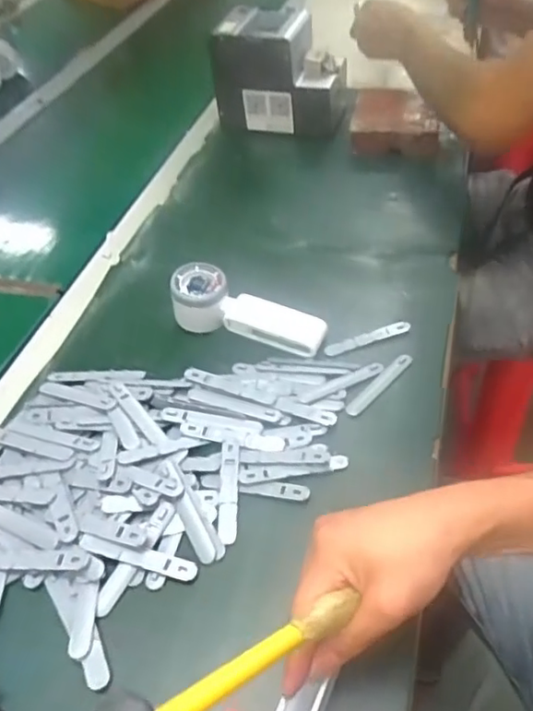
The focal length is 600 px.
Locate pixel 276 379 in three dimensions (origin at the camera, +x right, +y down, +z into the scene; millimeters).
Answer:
(11, 23, 585)

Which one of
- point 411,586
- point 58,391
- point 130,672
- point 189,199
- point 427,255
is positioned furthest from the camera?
point 189,199

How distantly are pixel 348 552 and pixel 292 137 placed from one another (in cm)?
75.5

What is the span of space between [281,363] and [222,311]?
0.089 meters

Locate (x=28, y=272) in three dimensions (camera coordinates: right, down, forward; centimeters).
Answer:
(-61.8, -21.8, 164.3)

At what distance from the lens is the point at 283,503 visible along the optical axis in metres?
0.494

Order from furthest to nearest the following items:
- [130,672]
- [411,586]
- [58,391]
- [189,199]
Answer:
[189,199] > [58,391] > [130,672] > [411,586]

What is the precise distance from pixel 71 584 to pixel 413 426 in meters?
0.312

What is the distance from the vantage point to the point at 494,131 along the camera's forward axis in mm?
778

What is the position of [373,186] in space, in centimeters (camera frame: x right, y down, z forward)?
(15.4, -23.9, 83.6)

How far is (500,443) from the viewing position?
113.4 cm

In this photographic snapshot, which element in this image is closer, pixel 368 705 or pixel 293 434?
pixel 368 705

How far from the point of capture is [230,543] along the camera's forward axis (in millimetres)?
480

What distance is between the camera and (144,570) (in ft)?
1.527

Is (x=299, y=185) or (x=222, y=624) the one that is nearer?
(x=222, y=624)

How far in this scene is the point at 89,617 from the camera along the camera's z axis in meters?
0.450

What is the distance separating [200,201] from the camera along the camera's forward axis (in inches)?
34.17

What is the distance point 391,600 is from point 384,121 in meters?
0.735

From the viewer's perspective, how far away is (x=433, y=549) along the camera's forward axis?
0.350 meters

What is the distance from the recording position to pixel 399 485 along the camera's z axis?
503mm

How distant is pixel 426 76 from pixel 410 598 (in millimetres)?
673

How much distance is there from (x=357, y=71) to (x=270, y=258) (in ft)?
2.084

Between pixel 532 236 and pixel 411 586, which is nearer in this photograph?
pixel 411 586
